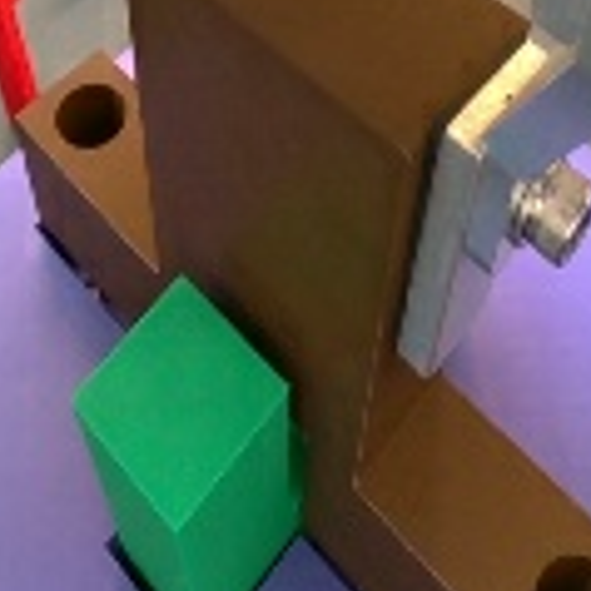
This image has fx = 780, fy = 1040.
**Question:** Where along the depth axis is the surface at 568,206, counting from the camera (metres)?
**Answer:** 0.111 m

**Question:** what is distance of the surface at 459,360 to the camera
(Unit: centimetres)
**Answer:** 21.4 cm

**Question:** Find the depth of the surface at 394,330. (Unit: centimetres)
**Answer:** 14.0 cm

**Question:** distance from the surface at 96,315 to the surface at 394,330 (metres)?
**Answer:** 0.108 m

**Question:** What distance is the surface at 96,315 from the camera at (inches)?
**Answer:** 8.6 in

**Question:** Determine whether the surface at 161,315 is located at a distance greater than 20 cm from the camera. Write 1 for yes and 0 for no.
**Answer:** 0

